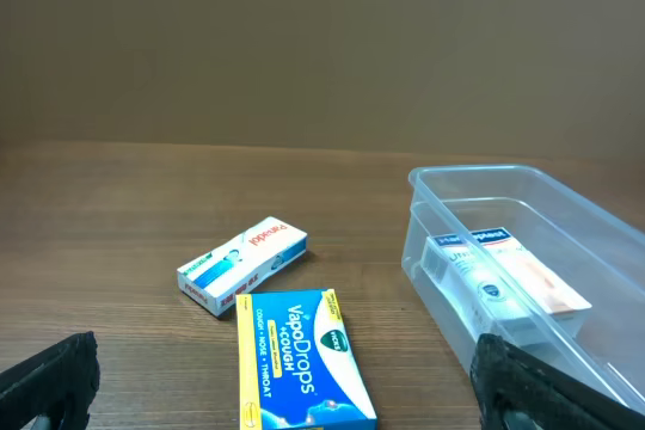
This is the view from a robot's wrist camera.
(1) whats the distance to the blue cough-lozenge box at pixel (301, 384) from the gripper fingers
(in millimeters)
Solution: 162 mm
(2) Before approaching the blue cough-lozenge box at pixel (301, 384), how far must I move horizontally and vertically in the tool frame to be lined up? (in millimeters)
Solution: 10 mm to the right; 128 mm down
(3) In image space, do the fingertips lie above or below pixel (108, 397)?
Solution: above
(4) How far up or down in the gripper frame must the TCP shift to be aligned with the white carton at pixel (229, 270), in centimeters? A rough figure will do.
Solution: 11 cm down
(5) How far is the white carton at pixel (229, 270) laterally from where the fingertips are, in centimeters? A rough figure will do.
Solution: 5 cm to the left
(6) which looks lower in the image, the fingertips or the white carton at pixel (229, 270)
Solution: the fingertips
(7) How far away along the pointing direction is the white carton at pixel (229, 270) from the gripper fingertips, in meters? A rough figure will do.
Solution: 0.20 m
